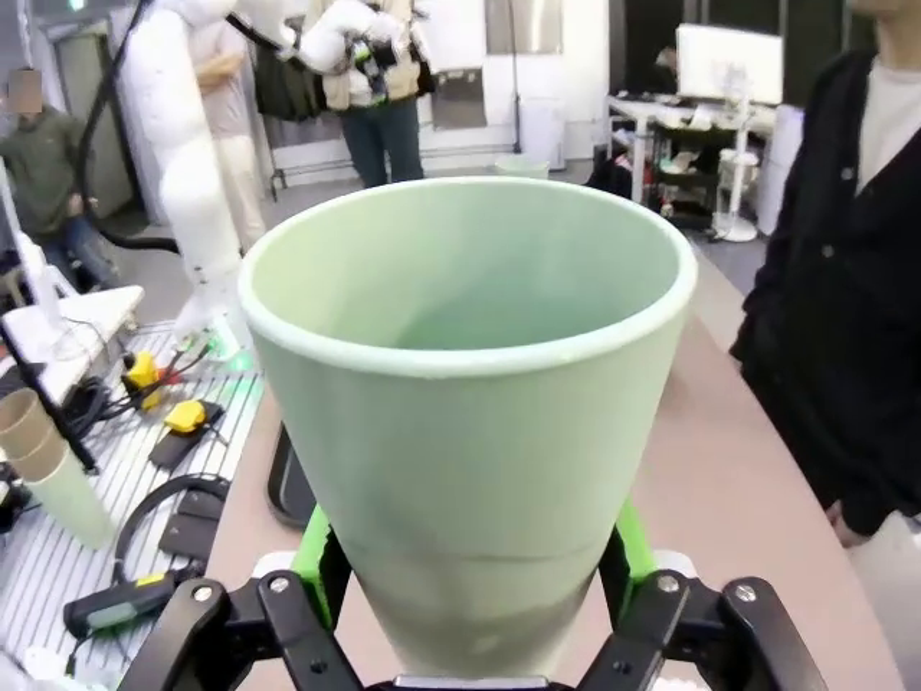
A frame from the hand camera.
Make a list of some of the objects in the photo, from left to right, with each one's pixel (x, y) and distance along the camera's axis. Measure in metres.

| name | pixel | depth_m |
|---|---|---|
| brown paper cup | [25, 425] | 0.467 |
| brown paper cup | [45, 459] | 0.497 |
| white desk | [107, 311] | 1.050 |
| yellow and black tool | [141, 373] | 0.816 |
| yellow and black tool | [189, 421] | 0.769 |
| black tray | [291, 500] | 0.487 |
| white desk | [641, 113] | 2.756 |
| white monitor | [714, 62] | 2.373 |
| black jacket | [832, 326] | 0.544 |

